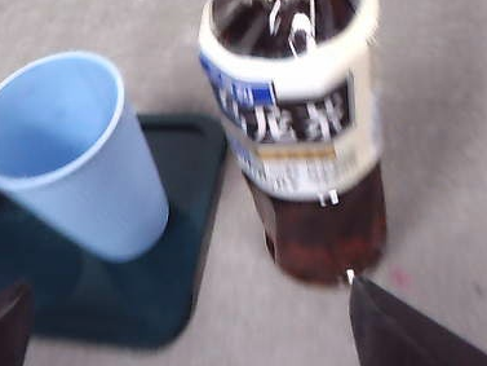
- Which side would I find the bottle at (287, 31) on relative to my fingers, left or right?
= right
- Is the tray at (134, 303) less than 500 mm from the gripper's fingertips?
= Yes
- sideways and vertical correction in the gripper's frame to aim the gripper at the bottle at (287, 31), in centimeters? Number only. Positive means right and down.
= 2.9, -4.4
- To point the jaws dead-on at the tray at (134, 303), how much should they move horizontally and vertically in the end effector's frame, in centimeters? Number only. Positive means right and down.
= -3.2, 12.3
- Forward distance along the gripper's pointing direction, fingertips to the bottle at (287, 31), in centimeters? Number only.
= 7.4
